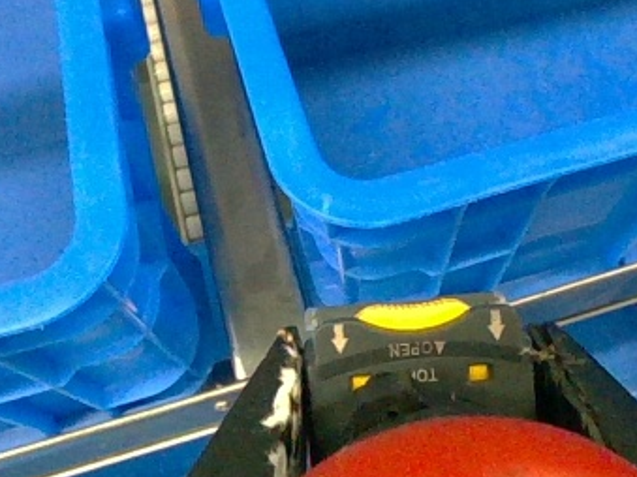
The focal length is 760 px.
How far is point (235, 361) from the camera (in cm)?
33.8
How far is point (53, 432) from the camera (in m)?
0.322
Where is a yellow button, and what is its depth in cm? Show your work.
Location: (425, 314)
Endpoints: (360, 321), (466, 311)
Span in the image = √((466 − 360)² + (321 − 311)²) = 106 px
Physical span ≈ 1.3 cm
Depth = focal length × physical span ÷ span in the image = 760 × 1.3 ÷ 106 = 9.3 cm
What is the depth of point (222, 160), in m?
0.383
